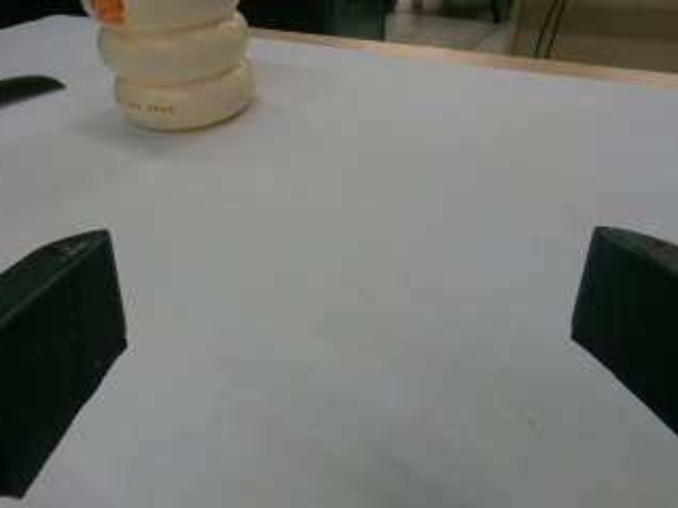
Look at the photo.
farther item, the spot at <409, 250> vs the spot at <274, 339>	The spot at <409, 250>.
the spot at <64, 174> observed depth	0.278 m.
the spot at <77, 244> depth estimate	0.079 m.
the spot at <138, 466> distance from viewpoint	0.137 m.
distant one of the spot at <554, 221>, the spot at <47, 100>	The spot at <47, 100>.
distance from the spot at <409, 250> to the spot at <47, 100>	0.346 m.
